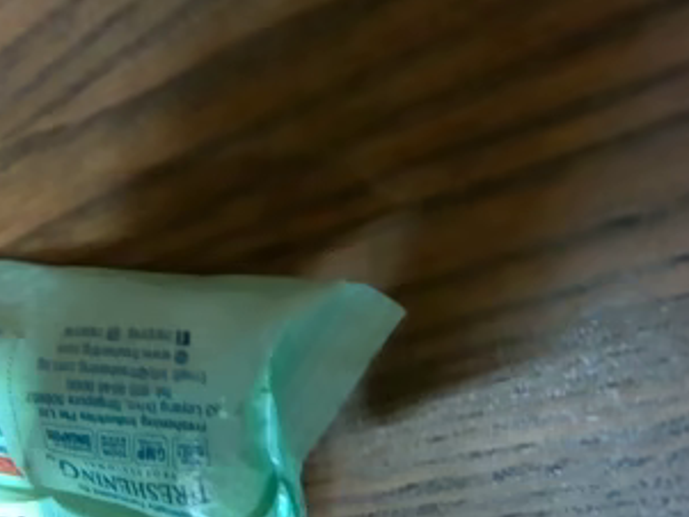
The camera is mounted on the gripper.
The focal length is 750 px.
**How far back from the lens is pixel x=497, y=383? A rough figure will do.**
4 in

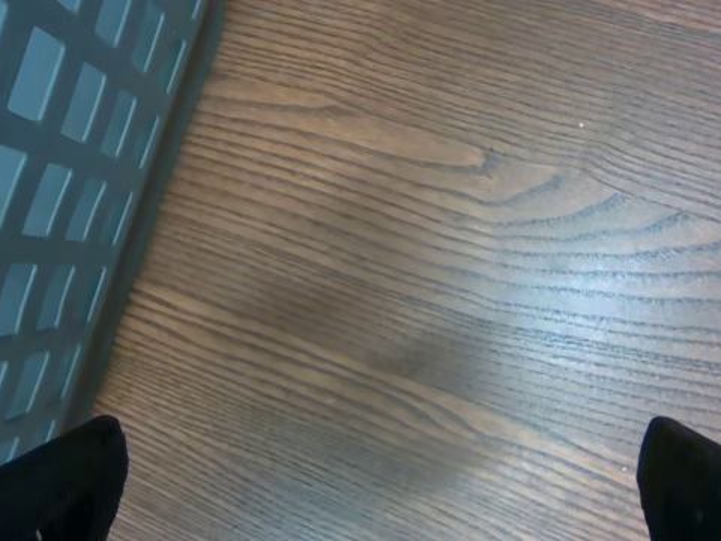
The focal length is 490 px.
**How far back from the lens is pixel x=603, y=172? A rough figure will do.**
9 in

